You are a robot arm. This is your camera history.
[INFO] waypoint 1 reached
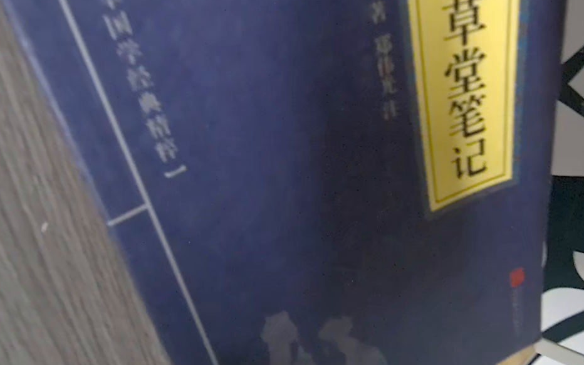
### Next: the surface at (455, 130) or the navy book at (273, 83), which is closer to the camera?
navy book at (273, 83)

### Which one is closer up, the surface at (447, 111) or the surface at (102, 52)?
surface at (102, 52)

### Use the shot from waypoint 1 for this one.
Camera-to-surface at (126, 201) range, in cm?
9.3

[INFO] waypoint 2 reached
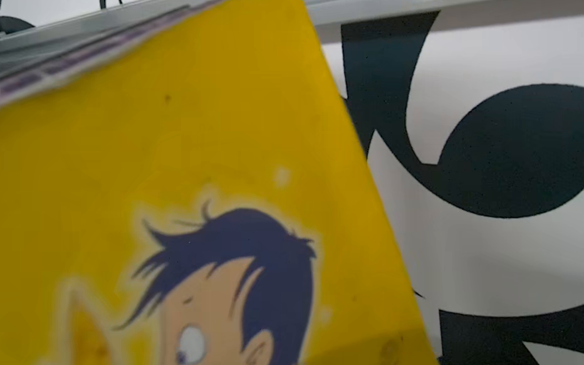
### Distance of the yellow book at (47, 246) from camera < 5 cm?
No

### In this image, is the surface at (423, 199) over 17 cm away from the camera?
Yes

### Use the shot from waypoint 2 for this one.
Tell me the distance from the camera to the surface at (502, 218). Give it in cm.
25.5

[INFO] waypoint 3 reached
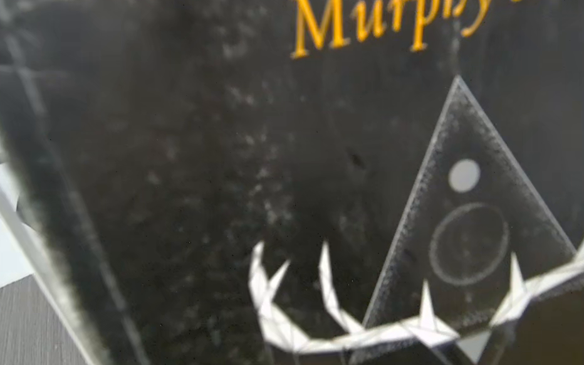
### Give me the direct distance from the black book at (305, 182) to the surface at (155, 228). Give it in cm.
2.6

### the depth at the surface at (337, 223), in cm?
7.7

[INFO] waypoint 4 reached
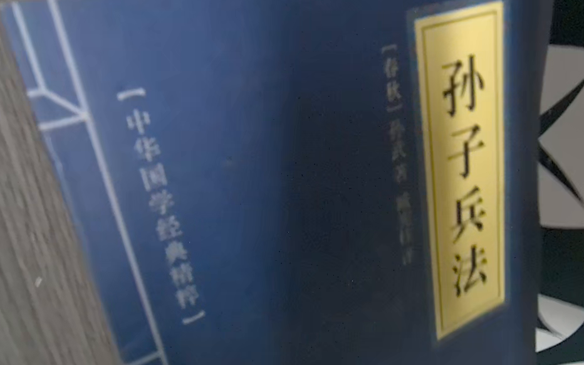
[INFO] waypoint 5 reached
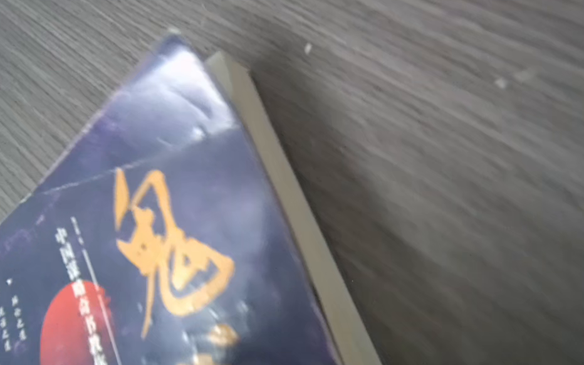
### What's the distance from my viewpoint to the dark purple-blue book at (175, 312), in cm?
11.4

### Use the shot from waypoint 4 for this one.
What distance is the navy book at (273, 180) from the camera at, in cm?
9.1

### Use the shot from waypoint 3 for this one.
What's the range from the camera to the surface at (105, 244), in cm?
7.0

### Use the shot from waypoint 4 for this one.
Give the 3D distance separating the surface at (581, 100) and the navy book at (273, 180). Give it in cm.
26.9

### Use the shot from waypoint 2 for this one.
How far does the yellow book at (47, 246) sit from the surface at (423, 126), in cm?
21.8

